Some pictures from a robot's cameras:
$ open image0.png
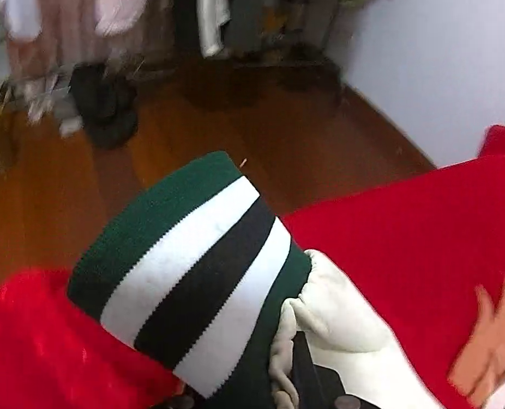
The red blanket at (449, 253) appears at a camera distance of 33.2 centimeters.
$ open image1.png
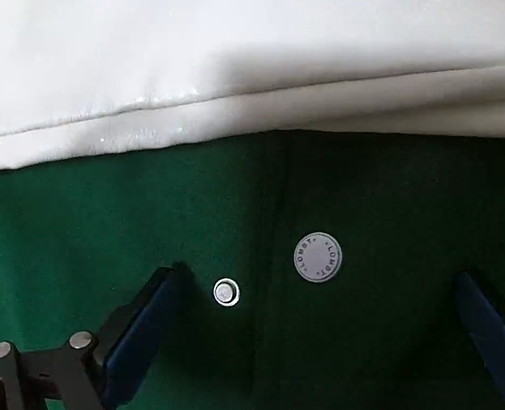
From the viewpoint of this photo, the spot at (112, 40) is 13.5 centimeters away.
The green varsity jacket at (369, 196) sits 10.2 centimeters from the camera.
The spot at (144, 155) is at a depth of 12.6 centimeters.
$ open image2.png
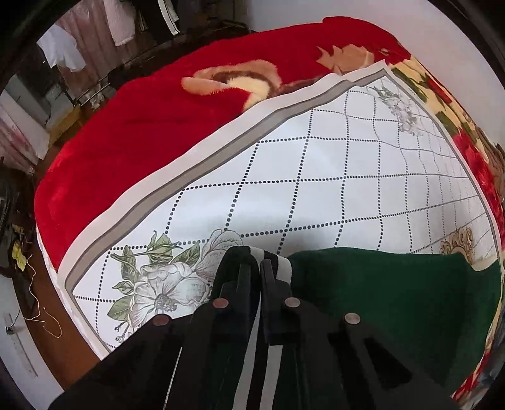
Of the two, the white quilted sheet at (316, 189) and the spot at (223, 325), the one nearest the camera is the spot at (223, 325).
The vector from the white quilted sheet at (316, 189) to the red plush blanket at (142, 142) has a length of 22.5 centimeters.
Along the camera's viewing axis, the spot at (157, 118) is 22.1 centimeters out.
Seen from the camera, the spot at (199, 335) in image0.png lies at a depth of 7.8 centimeters.
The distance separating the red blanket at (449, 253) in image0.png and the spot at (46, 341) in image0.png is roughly 41.1 centimeters.
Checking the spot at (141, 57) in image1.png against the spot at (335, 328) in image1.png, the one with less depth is the spot at (335, 328) in image1.png.
